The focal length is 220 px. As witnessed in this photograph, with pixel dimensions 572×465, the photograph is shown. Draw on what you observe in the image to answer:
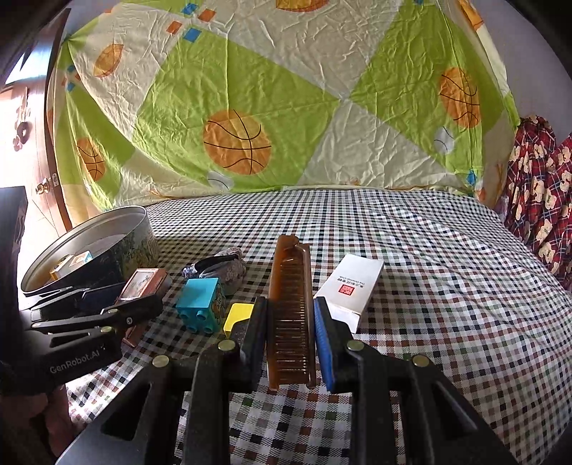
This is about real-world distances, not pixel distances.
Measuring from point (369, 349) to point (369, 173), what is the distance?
1.491 feet

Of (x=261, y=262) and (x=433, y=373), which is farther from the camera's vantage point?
(x=261, y=262)

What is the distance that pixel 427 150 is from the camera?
393 millimetres

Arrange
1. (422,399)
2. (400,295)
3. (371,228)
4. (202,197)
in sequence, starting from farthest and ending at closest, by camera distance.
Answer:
(202,197) > (371,228) > (400,295) > (422,399)

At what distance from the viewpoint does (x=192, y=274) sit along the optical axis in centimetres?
20.1

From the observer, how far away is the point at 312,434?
94 millimetres

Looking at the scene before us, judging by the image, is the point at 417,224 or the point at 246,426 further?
the point at 417,224

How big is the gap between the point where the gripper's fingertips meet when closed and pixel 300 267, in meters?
0.025

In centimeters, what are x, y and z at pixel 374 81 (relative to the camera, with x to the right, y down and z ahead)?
(18.0, -34.3, 33.7)

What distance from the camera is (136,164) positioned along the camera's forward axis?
0.475 metres

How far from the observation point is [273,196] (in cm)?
48.2

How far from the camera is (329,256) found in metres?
0.259

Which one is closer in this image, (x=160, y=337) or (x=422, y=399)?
(x=422, y=399)

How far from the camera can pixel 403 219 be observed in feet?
1.102

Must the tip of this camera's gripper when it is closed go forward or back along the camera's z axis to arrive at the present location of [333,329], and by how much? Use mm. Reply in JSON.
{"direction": "back", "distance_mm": 44}

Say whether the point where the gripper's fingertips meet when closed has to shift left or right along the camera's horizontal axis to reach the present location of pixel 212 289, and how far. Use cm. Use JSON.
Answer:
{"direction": "left", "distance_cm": 6.5}

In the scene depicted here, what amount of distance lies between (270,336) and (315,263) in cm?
15.5

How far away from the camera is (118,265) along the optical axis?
191 millimetres

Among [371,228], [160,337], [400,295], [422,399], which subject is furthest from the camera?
[371,228]

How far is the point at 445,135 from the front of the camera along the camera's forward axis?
0.364m

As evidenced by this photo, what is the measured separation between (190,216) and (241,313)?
33.4cm

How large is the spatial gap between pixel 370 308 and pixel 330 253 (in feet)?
0.326

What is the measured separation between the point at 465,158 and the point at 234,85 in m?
0.556

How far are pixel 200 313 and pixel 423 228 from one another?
0.330 metres

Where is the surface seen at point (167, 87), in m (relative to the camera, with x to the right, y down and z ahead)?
(-0.282, -0.371, 0.354)

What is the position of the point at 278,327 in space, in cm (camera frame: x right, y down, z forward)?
(-0.5, 4.0, 10.5)

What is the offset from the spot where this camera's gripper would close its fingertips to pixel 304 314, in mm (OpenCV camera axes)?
(7, -1, -20)
